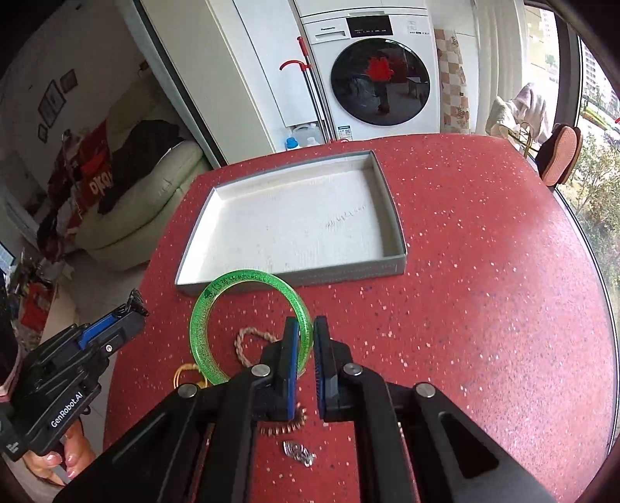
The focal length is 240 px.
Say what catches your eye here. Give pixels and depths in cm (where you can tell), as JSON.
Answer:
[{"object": "tray", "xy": [348, 271], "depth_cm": 24.3}, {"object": "green glitter bangle", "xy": [205, 309]}, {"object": "red speckled table", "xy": [484, 290], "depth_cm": 20.5}, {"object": "braided bracelet", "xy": [248, 342]}, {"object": "silver charm", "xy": [298, 453], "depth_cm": 16.8}]

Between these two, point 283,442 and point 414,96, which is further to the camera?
point 414,96

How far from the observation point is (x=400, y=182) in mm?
328

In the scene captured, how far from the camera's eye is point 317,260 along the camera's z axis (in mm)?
286

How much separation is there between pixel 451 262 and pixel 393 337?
11.3 cm

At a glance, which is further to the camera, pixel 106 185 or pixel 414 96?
pixel 106 185

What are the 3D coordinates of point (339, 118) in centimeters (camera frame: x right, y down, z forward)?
(18.7, -76.4, 106.9)

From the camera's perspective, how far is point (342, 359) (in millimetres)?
83

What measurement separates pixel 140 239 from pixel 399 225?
121.2 centimetres

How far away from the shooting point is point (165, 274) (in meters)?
0.37

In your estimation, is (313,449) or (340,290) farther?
(340,290)

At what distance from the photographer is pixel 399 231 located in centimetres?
24.4

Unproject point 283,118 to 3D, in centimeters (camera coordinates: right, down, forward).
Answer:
(-11.1, -80.8, 114.2)

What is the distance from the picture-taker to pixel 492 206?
0.26 m

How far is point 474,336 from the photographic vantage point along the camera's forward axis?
7.26 inches

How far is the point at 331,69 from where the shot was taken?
0.84 metres

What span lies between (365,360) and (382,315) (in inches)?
1.96

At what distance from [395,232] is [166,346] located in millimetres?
337
